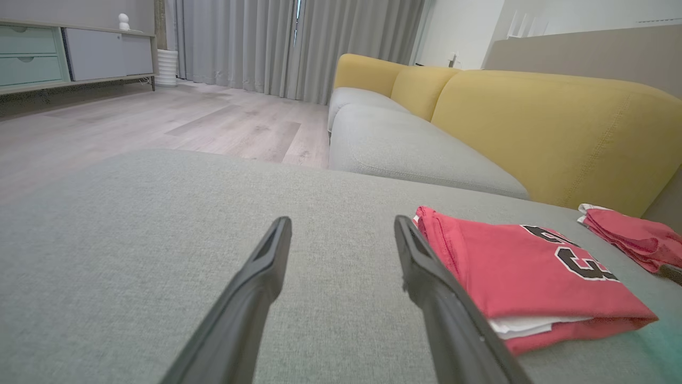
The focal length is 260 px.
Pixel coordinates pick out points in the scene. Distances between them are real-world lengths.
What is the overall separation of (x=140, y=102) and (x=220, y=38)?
1646mm

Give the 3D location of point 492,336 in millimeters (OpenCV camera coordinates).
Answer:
(36, 32, 61)

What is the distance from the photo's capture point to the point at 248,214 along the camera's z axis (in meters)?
0.295

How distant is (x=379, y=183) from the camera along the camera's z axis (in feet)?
1.488

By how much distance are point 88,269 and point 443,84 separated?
5.941ft

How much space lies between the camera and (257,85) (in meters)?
3.373

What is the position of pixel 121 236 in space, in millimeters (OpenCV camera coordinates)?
(-201, 30, 233)

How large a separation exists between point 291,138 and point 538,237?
5.804ft

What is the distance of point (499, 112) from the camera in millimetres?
1007

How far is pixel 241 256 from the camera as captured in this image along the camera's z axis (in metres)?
0.237

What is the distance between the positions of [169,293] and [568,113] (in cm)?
98.8

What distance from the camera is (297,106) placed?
300.1 cm

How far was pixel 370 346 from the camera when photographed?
7.29 inches

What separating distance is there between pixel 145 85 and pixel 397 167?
3055 millimetres

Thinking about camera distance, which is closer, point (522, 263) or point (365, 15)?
point (522, 263)

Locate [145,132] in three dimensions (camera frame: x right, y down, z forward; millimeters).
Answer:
(-1137, -418, 1486)

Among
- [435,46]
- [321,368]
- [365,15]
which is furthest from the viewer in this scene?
[365,15]

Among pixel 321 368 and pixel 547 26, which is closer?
pixel 321 368

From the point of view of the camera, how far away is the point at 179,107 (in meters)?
2.076

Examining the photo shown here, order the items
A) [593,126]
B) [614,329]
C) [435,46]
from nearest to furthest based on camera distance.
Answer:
[614,329] → [593,126] → [435,46]

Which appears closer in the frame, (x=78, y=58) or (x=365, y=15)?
(x=78, y=58)

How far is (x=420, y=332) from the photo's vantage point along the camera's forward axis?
20.3 centimetres

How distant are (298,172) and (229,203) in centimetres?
15.7
